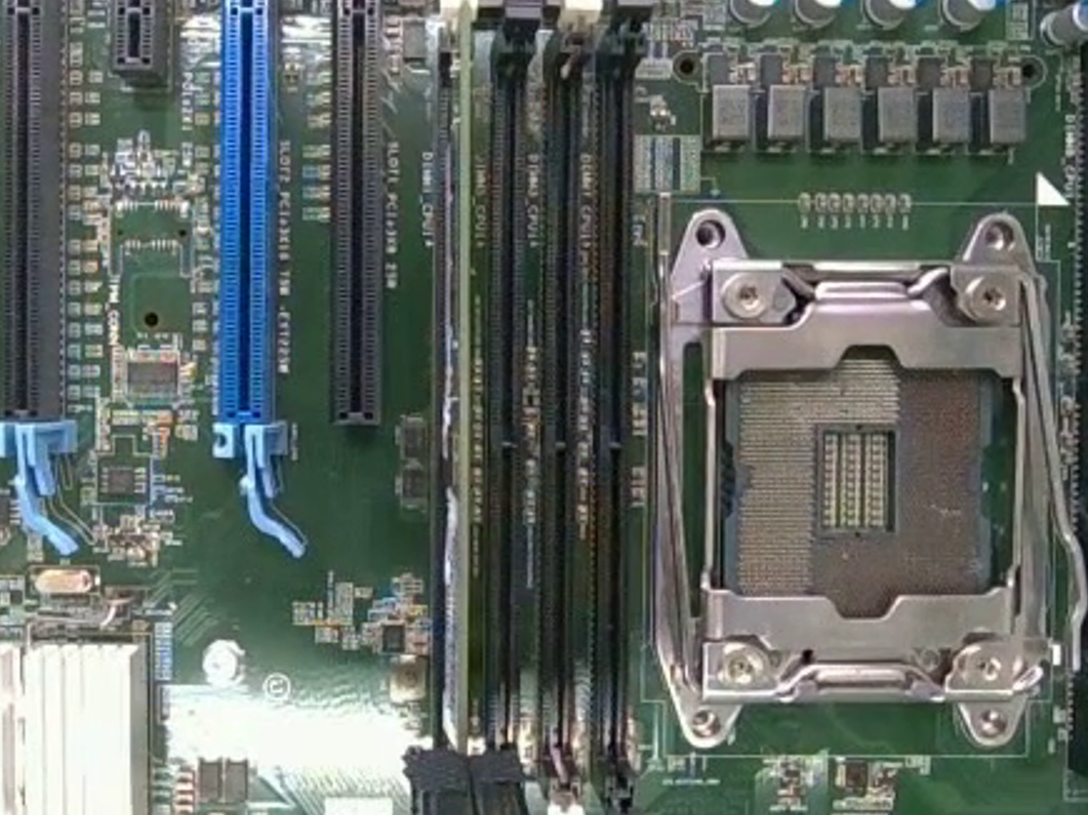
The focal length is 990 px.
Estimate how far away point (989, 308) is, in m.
0.18
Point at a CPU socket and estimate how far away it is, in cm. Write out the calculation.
Pixel: (861, 511)
Edge pixels: (869, 263), (869, 701)
Size in the image = 701 - 263 = 438 px
True size ≈ 8.4 cm
Distance = focal length * true size / size in the image = 990 * 8.4 / 438 = 19.0 cm
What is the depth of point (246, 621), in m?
0.19
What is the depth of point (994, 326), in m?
0.19
